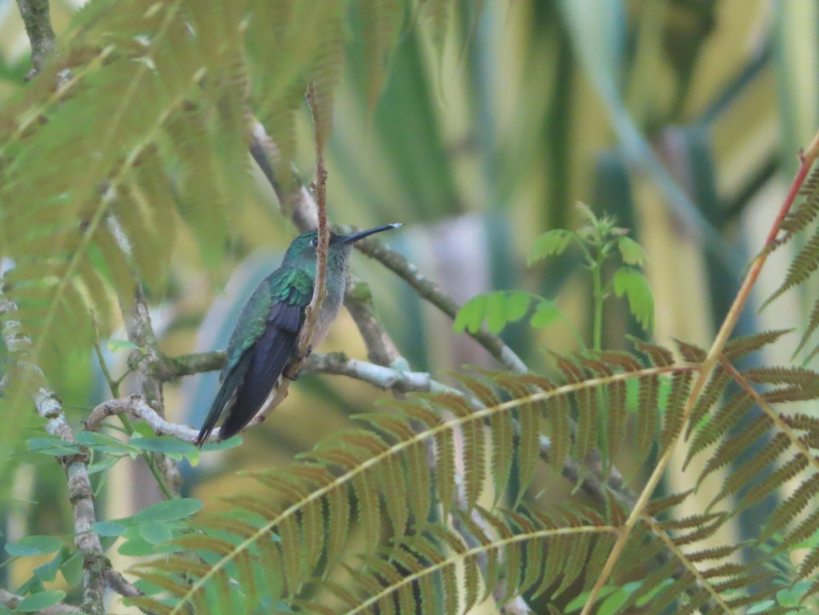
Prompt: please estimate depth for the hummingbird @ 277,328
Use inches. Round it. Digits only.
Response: 19

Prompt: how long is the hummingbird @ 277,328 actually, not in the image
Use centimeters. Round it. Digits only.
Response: 11

